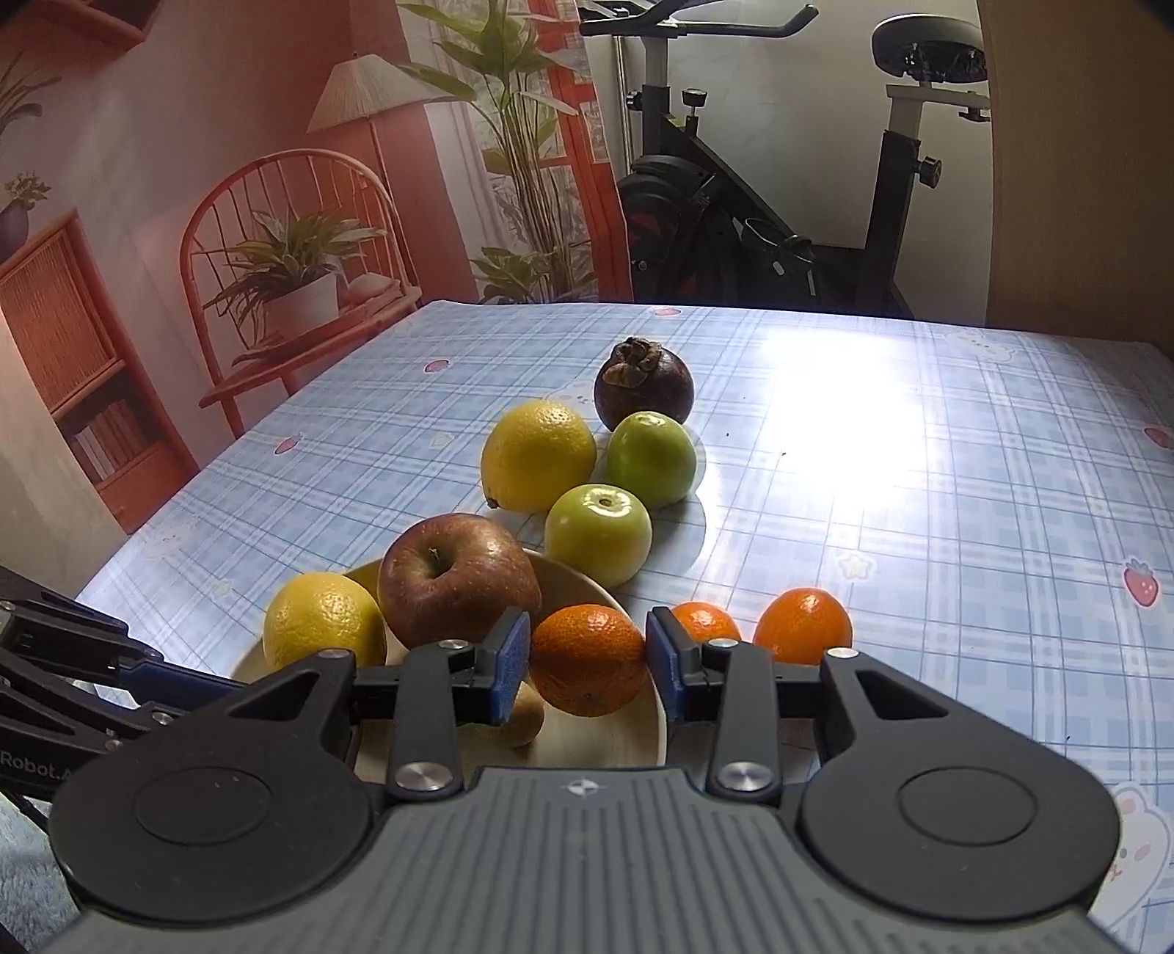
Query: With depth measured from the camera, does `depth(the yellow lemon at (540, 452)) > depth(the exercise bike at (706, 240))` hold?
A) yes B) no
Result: B
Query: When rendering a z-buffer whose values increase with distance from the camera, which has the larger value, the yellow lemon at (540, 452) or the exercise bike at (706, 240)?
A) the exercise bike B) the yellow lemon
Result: A
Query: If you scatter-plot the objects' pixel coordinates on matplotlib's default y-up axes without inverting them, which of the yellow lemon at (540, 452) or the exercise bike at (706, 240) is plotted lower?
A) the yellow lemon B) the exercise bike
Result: B
